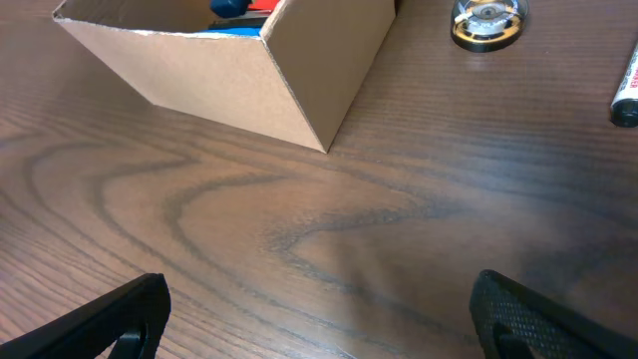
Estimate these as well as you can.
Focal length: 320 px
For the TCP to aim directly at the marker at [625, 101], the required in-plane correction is 15.9 centimeters right and 3.9 centimeters up.
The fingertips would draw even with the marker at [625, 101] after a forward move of 9.6 centimeters.
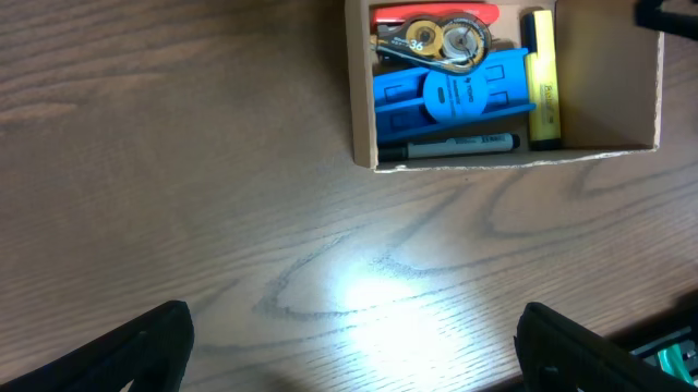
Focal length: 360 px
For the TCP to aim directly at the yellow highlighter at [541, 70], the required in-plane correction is 16.1 centimeters right and 3.7 centimeters up.
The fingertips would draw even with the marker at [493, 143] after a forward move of 22.1 centimeters.
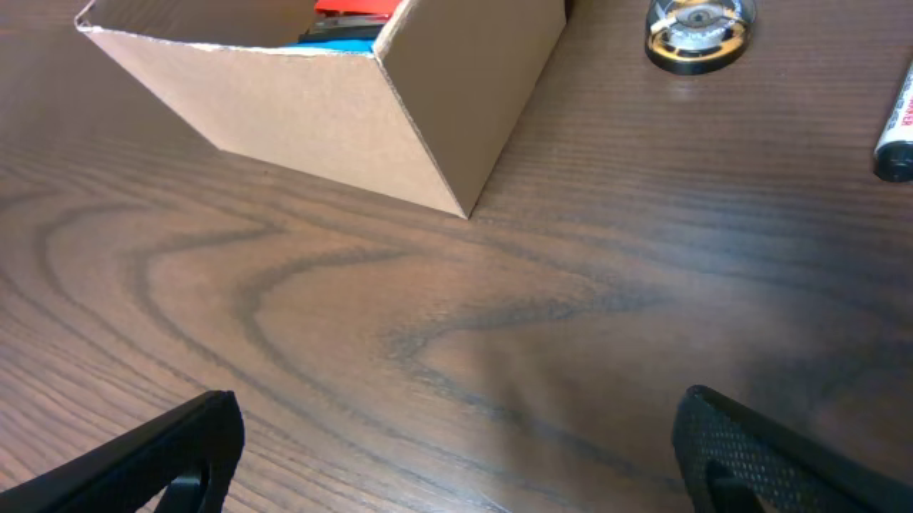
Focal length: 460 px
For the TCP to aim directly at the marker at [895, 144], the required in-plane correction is 15.9 centimeters right and 3.9 centimeters up.
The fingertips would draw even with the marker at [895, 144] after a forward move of 9.6 centimeters.
